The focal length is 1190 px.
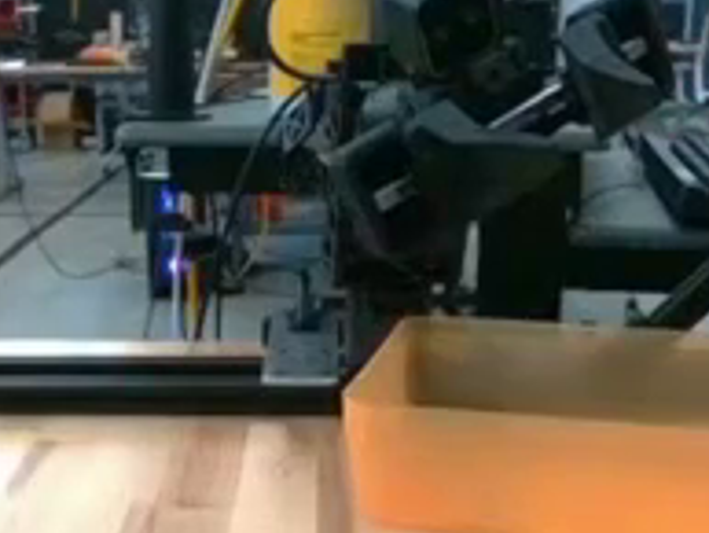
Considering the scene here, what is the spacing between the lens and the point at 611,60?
1.925ft

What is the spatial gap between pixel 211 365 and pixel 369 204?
0.259 m

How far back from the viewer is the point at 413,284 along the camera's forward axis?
0.773m

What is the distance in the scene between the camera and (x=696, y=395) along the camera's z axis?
71.6cm

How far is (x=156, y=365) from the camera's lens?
0.822 metres

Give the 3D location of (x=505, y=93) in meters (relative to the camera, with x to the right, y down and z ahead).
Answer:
(0.074, -0.085, 0.613)

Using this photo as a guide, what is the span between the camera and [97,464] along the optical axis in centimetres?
67.0

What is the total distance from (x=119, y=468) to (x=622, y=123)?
0.331 meters

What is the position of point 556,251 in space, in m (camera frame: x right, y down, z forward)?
(0.156, -0.009, 0.950)

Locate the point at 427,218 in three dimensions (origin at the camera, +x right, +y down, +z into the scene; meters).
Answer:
(0.036, -0.023, 0.614)

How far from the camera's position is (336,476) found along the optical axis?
66.5 cm

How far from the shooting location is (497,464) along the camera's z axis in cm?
59.3

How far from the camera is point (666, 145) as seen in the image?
1148mm

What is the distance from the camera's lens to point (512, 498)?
0.595m
